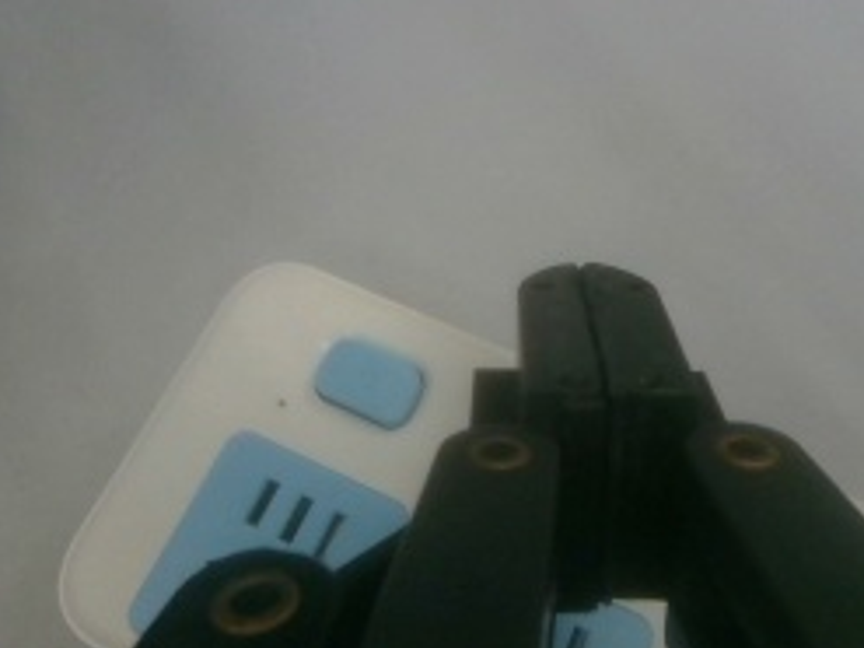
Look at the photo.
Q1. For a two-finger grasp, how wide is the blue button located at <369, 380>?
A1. It's about 1.2 centimetres across.

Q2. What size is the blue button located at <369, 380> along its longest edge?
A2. Probably 1.9 centimetres.

